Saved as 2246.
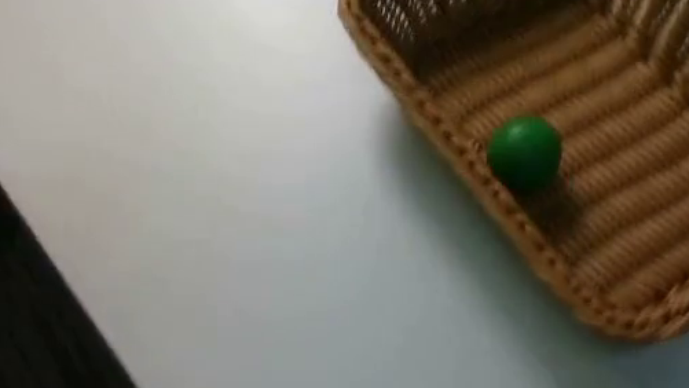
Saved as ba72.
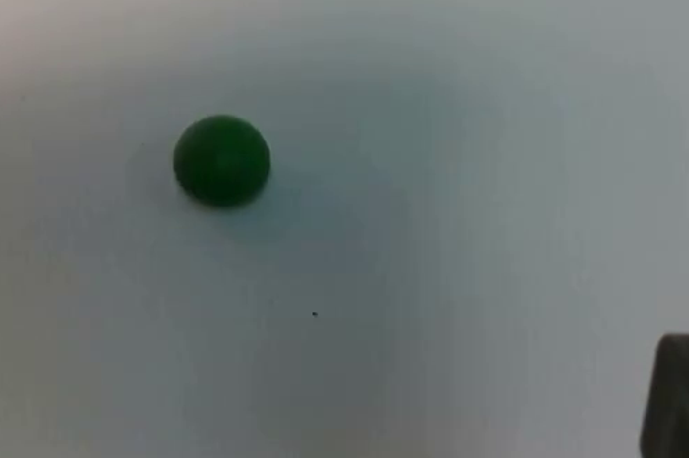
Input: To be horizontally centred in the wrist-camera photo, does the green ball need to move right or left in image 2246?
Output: left
